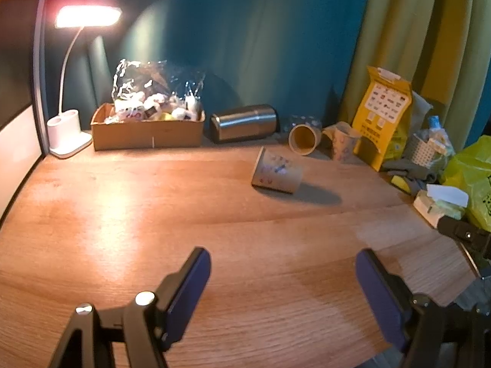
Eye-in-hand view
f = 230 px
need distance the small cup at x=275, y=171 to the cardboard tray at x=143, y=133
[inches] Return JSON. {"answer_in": 11.4}
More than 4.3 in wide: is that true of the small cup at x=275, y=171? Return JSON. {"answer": false}
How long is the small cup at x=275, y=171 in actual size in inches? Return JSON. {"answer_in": 3.3}
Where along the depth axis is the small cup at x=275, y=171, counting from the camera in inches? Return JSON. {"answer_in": 15.4}
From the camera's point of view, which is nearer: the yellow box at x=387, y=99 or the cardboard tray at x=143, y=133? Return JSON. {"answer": "cardboard tray"}
